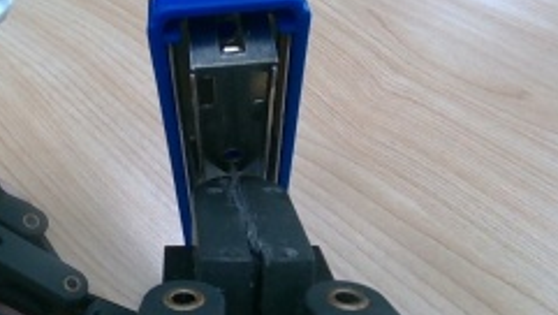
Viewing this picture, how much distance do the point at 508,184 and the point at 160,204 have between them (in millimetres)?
150

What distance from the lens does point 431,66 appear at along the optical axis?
0.927 feet

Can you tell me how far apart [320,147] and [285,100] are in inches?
5.68

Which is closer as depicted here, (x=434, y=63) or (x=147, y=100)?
(x=147, y=100)

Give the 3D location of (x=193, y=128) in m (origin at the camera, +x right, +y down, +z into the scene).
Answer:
(-0.017, -0.006, 0.101)

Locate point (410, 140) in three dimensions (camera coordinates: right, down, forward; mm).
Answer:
(60, -8, 247)

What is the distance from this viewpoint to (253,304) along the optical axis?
79 mm

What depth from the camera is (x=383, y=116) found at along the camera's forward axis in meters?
0.256

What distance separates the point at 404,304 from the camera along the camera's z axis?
0.192 meters

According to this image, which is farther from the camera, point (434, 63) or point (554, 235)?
point (434, 63)

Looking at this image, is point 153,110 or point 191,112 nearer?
point 191,112

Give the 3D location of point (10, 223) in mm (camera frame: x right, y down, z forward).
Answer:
(-75, 18, 130)

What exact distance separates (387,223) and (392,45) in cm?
11.8

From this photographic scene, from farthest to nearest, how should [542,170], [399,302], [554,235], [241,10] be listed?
[542,170] → [554,235] → [399,302] → [241,10]

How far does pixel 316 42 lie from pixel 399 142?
80 millimetres

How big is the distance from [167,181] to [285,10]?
0.485 ft

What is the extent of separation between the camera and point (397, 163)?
23.8 cm

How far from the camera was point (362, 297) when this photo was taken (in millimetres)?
74

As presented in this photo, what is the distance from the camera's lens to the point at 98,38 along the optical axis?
287 millimetres

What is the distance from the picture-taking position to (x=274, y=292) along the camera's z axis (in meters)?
0.077

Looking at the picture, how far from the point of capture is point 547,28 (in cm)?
30.8

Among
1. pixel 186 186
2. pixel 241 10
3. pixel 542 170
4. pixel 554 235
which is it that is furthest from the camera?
pixel 542 170
